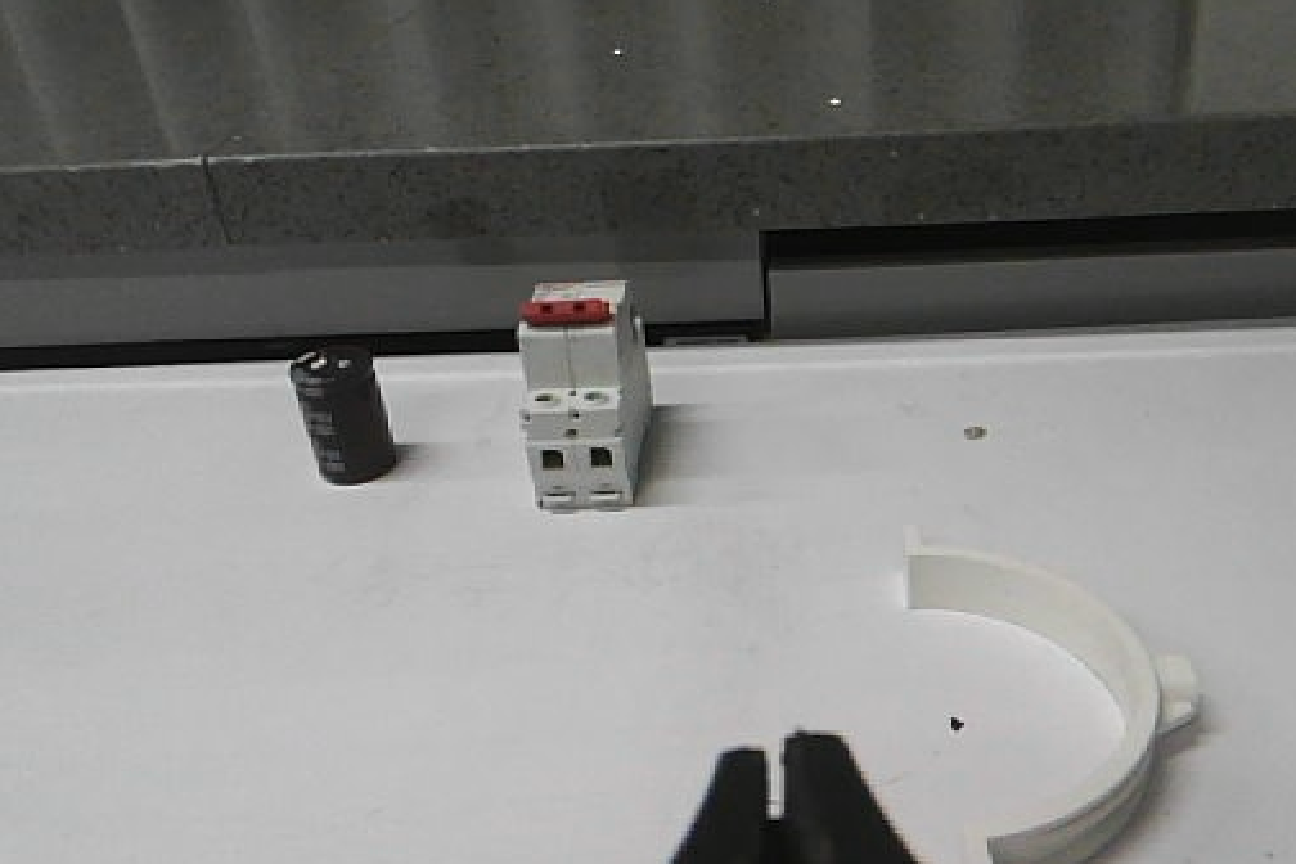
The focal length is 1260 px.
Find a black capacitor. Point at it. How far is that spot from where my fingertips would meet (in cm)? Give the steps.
Where the fingertips would meet: at (803, 842), depth: about 11.7 cm
Black capacitor: at (345, 412), depth: about 47.5 cm
Ahead = object depth - fingertip depth = 47.5 - 11.7 = 35.8 cm
Right of the fingertips: about -16.2 cm
Down from the fingertips: about -6.3 cm
Distance = sqrt(ahead^2 + right^2 + down^2) = sqrt(35.8^2 + (-16.2)^2 + (-6.3)^2) = 39.8 cm
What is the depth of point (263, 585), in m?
0.439
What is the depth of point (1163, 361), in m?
0.541
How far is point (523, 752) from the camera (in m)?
0.362
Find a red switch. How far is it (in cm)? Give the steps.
Location: (579, 399)
Edges: (582, 281), (589, 507)
Size in the image = sqrt((589 - 582)^2 + (507 - 281)^2) = 226 px
Actual size: about 8.3 cm
Depth = focal length * actual size / size in the image = 1260 * 8.3 / 226 = 46.3 cm
